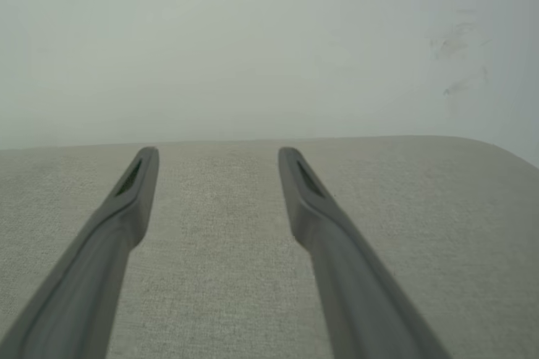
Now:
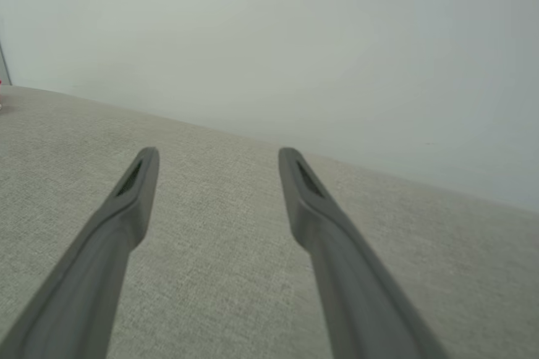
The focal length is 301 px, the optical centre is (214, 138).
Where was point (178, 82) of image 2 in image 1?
[84, 116]
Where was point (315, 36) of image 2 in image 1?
[174, 61]
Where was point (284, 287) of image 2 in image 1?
[158, 207]
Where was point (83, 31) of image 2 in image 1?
out of view
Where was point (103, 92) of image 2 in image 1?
[19, 141]
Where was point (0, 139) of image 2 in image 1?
out of view
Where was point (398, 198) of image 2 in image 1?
[231, 151]
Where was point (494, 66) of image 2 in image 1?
[285, 56]
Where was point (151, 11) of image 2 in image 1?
[45, 65]
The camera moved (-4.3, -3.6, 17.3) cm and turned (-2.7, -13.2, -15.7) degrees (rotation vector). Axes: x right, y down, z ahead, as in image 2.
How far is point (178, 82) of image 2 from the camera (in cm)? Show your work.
In image 1: (84, 116)
Lens distortion: small
With the camera's turn undone = (84, 116) rotated by (2.7, 13.2, 15.7) degrees = (170, 80)
Shift in x = 170 - 178 = -8 px, too small to triangulate
Depth ~ 60.9 cm
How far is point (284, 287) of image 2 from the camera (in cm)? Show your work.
In image 1: (158, 207)
Lens distortion: small
With the camera's turn undone = (158, 207) rotated by (2.7, 13.2, 15.7) degrees = (213, 183)
Shift in y = 183 - 287 = -104 px
Pixels from centre = 183 - 138 = 45 px
Depth = (focal length * move down - pixels from centre * move ahead) / shift = (301 * (-3.6) - 45 * 17.3) / (-104) = (-1083.6 - 778.5) / (-104) = -1862.1 / (-104) = 17.9 cm
